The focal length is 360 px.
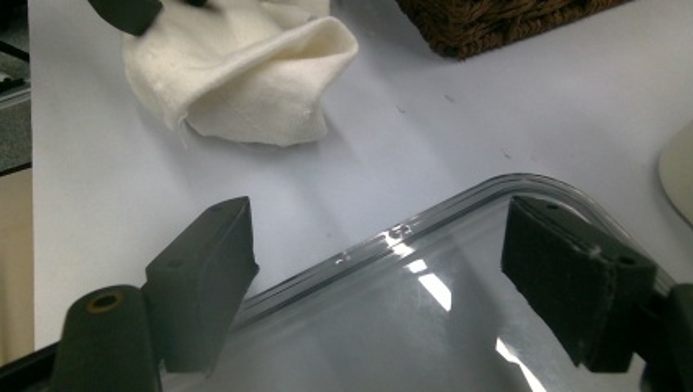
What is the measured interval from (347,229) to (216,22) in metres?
0.09

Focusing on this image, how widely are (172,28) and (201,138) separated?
0.05 m

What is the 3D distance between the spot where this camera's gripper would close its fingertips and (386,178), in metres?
0.03

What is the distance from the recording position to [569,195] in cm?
13.1

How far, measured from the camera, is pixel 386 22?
18.1cm

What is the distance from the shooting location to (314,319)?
114mm

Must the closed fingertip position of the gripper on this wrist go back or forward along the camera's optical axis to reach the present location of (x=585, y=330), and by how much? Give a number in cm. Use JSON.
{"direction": "back", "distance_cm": 4.5}

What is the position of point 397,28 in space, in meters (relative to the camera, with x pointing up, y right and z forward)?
(0.084, 0.026, 0.178)

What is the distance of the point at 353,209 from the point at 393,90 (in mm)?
62

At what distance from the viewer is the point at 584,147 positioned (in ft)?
0.47

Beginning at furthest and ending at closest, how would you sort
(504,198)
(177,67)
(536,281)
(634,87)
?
(634,87)
(504,198)
(177,67)
(536,281)

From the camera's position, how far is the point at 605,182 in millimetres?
134

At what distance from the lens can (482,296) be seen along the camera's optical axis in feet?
0.38

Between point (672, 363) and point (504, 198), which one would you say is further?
point (504, 198)

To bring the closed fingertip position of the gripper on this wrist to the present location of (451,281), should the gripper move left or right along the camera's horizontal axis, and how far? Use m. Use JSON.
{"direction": "right", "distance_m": 0.027}

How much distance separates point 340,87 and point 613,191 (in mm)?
117

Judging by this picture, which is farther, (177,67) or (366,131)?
(366,131)

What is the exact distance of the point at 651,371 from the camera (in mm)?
62

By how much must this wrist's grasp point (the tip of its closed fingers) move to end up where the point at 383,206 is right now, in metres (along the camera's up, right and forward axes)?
(0.002, 0.005, 0.020)

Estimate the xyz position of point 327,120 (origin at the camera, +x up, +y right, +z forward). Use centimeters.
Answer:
(3.2, -0.8, 15.3)

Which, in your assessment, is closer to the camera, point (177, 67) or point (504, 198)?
point (177, 67)

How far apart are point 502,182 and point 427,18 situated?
0.08 meters

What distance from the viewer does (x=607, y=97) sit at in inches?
6.04

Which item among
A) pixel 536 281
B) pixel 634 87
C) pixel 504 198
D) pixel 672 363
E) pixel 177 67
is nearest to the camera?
pixel 672 363

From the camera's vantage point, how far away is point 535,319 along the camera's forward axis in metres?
0.11

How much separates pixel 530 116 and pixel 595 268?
0.338 ft

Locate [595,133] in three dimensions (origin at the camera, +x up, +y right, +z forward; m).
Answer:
(0.026, 0.103, 0.145)
